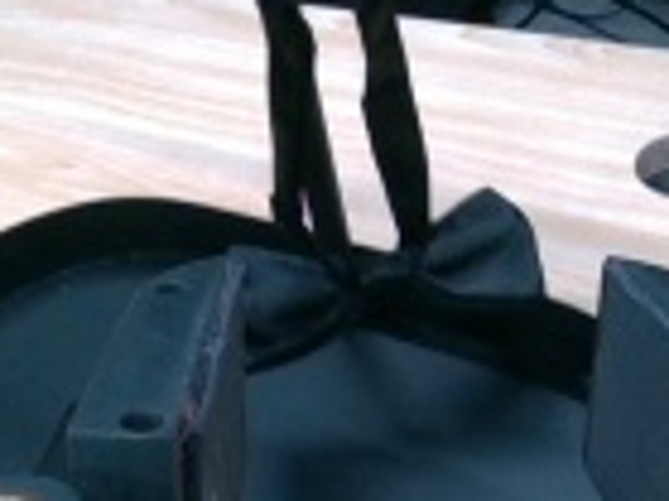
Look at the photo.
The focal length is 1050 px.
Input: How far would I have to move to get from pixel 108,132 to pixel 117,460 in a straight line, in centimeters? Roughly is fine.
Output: 47 cm
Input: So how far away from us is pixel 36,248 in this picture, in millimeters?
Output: 426 mm
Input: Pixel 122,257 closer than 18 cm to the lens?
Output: No
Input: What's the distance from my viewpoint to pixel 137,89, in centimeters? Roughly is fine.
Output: 56 cm
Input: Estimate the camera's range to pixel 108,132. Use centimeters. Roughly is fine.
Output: 53 cm
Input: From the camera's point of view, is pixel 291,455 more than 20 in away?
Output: No
